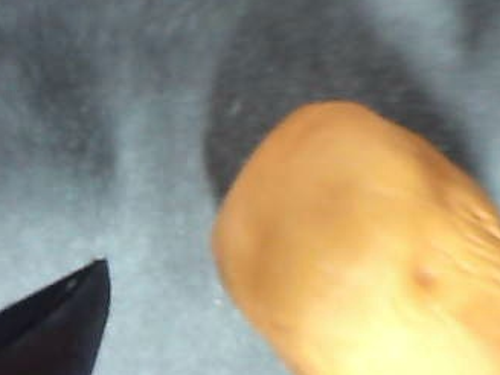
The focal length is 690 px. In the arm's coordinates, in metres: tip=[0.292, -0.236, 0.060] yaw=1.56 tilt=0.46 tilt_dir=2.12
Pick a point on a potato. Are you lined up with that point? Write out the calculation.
Potato: pixel (366, 256)
Spot straight below the gripper: (344, 279)
Gap right in the image ≈ 0.002 m
Gap up in the image ≈ 0.006 m
Image right, in the arm's axes = (cos(yaw), sin(yaw)) = (cos(1.56), sin(1.56)) = (0.011, 1.000)
Image up, in the arm's axes = (-sin(yaw), cos(yaw)) = (-1.000, 0.011)
Move = gap right × image right + gap up × image up = 0.002 × (0.011, 1.000) + 0.006 × (-1.000, 0.011) = (-0.006, 0.002) m
New position = tip + move = (0.292, -0.236) + (-0.006, 0.002) = (0.286, -0.234) m
Length of the move = √((-0.006)² + 0.002²) = 0.006 m
Lined up (within 0.02 m)? 0.006 < 0.02, so yes
